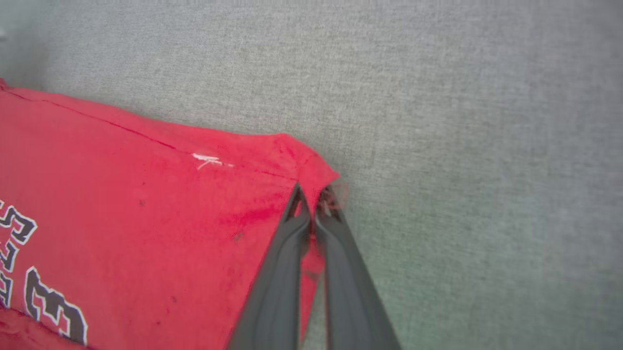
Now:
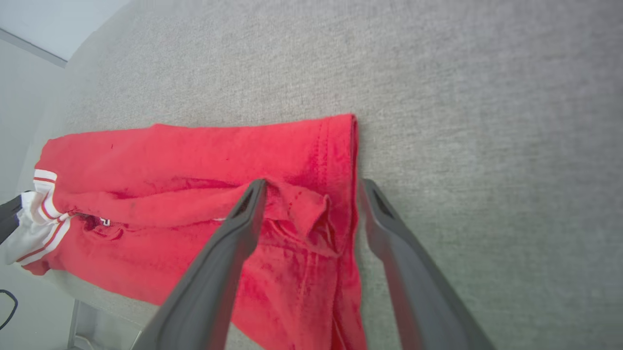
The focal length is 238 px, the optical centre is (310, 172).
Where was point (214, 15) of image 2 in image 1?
[147, 92]
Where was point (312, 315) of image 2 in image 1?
out of view
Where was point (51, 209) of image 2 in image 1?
out of view
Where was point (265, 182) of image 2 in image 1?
moved
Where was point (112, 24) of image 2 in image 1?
out of view
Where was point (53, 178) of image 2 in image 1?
out of view
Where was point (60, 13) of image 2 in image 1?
out of view
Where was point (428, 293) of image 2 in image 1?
on the gripper
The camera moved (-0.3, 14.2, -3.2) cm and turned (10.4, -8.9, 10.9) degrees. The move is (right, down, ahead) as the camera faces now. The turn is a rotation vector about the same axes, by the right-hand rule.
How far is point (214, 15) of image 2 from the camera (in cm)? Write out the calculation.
In image 1: (147, 92)
Lens distortion: small
With the camera's turn undone = (147, 92) rotated by (-10.4, 8.9, -10.9) degrees = (194, 167)
Parallax in y = 167 - 15 = 152 px
Pixels from centre = 167 - 172 = -5 px
Depth = (focal length * move down - pixels from centre * move ahead) / parallax = (238 * 14.2 - (-5) * (-3.2)) / 152 = (3379.6 - 16) / 152 = 3363.6 / 152 = 22.1 cm
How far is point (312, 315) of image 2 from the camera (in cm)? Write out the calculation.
In image 1: out of view, so can't triangulate
Depth: about 11.3 cm
